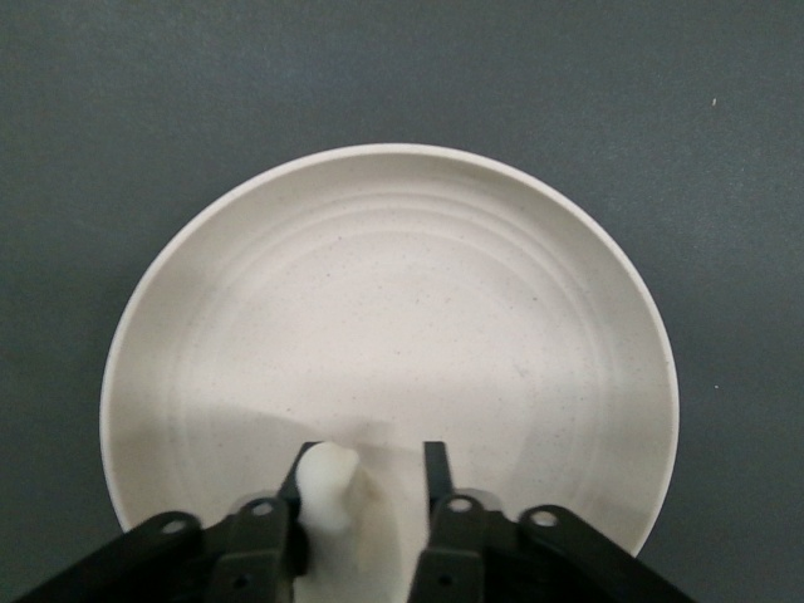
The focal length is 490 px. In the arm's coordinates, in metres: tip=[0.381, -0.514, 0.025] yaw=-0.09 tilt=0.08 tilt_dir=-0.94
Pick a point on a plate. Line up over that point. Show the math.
Plate: at (374, 298)
Where the gripper would land: (375, 491)
Error right in the picture ~ 0.001 m
Error up in the picture ~ 0.062 m
Picture right, in the arm's axes = (cos(yaw), sin(yaw)) = (cos(-0.09), sin(-0.09)) = (0.996, -0.090)
Picture up, in the arm's axes = (-sin(yaw), cos(yaw)) = (0.090, 0.996)
Move = error right * picture right + error up * picture up = 0.001 * (0.996, -0.090) + 0.062 * (0.090, 0.996) = (0.007, 0.062) m
New position = tip + move = (0.381, -0.514) + (0.007, 0.062) = (0.388, -0.452) m
Distance to move = sqrt(0.007**2 + 0.062**2) = 0.062 m
Lined up before the move (within 0.02 m)? 0.062 >= 0.02, so no
